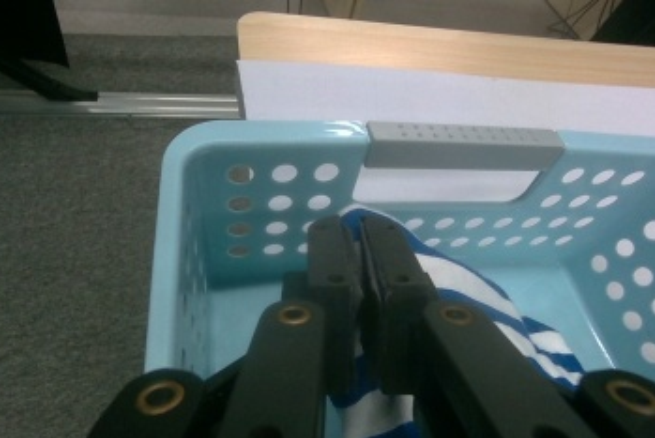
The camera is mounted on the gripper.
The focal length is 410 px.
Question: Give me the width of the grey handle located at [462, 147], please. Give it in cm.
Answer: A grasp on the grey handle located at [462, 147] requires a jaw opening of about 1.5 cm.

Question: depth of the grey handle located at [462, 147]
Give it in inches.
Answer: Measured from the camera, the grey handle located at [462, 147] is 5.8 in away.

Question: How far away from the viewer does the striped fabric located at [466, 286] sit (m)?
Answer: In camera coordinates, the striped fabric located at [466, 286] has a depth of 0.111 m.

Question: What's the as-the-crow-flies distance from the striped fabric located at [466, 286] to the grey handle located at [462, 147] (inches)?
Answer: In the real scene, the striped fabric located at [466, 286] and the grey handle located at [462, 147] are separated by 2.4 in, point to point.

